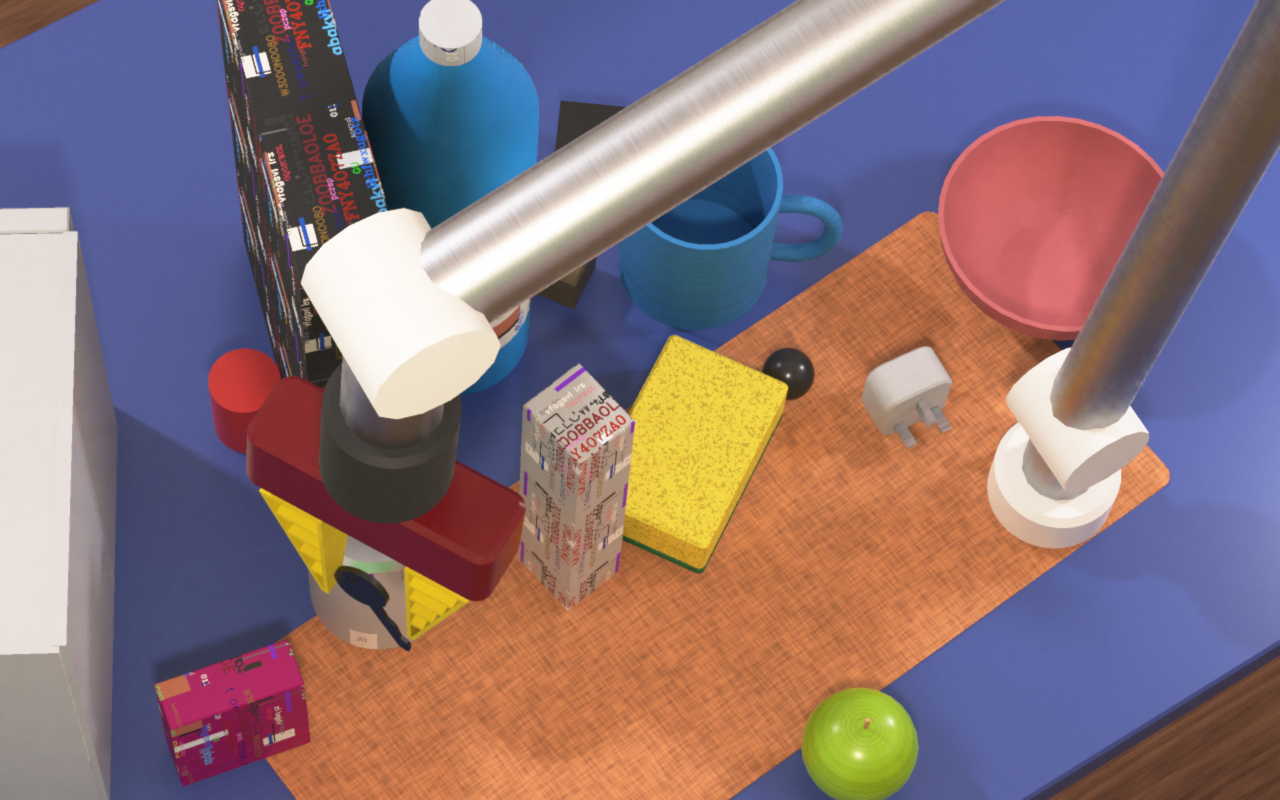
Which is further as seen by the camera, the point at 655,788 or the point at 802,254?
the point at 802,254

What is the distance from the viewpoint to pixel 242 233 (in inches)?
73.90

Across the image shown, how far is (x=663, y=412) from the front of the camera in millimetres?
1798

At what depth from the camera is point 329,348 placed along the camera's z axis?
1.607 meters

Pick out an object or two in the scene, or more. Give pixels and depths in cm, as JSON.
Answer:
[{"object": "key", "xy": [370, 596], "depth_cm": 144.0}, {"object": "cylinder", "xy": [239, 393], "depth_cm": 177.6}]

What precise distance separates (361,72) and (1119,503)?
0.502 m

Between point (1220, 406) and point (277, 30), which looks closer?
point (277, 30)

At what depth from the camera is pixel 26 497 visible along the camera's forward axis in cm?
156.0

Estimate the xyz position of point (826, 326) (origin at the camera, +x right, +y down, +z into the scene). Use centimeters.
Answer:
(10.5, -4.1, 186.8)

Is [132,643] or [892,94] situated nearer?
[132,643]

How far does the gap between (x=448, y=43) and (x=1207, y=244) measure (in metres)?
0.370

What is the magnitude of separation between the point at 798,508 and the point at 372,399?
25.34 inches

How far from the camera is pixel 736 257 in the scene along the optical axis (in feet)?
5.896

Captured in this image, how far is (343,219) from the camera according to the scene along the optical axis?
5.105 ft

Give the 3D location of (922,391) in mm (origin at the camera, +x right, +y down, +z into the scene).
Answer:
(153, -5, 1806)

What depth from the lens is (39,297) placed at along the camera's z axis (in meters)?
1.607

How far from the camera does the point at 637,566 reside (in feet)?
5.895

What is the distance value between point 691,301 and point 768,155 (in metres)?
0.092
